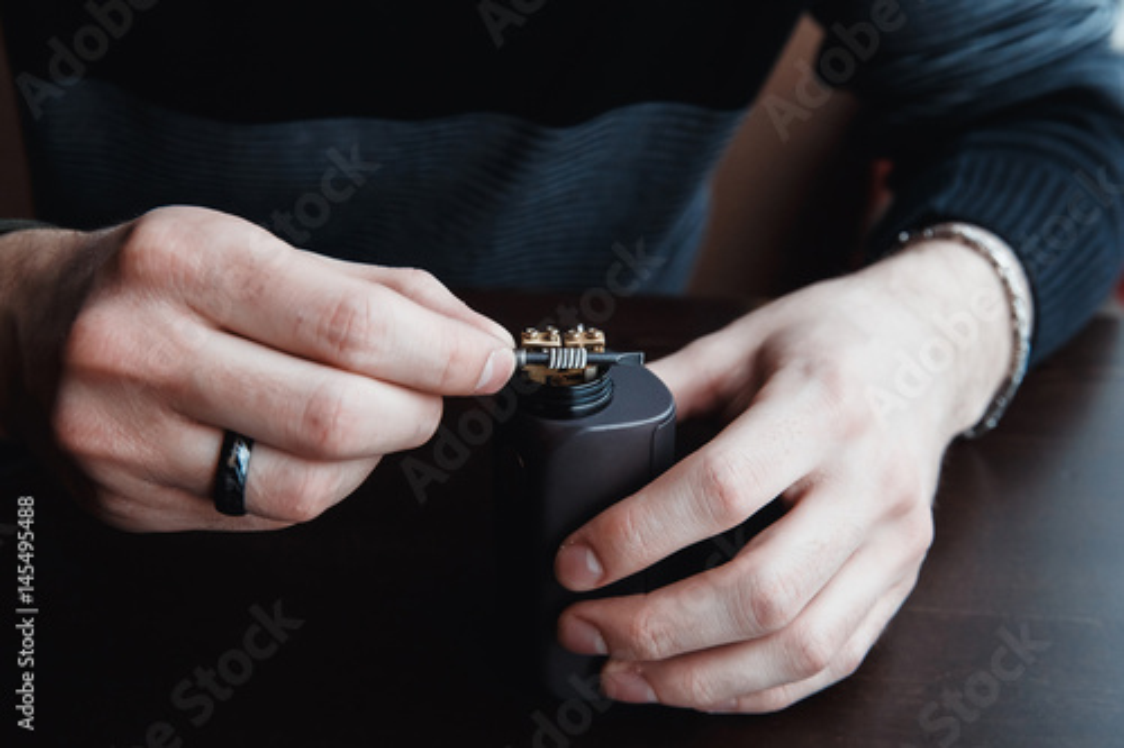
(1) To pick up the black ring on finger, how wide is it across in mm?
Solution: 8 mm
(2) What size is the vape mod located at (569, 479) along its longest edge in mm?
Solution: 92 mm
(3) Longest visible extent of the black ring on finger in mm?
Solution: 21 mm
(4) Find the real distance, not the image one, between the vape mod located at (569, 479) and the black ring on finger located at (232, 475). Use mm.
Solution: 86 mm
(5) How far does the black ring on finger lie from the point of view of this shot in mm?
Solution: 339 mm
